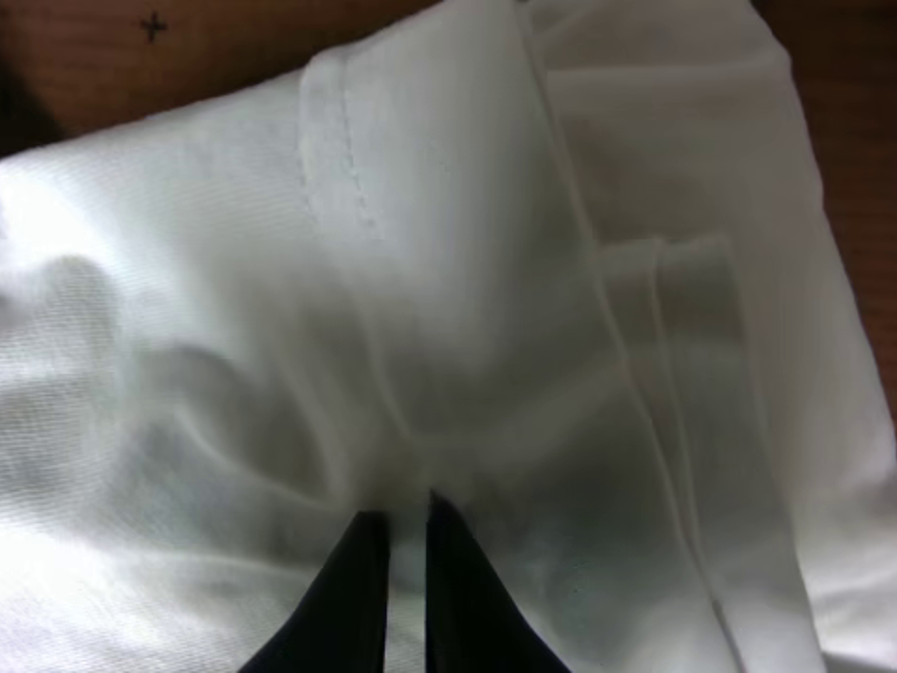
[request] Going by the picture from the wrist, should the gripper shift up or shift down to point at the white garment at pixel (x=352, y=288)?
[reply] Up
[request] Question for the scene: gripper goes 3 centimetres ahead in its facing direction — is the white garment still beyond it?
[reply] Nope
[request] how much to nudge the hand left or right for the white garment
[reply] 0.8 centimetres to the left
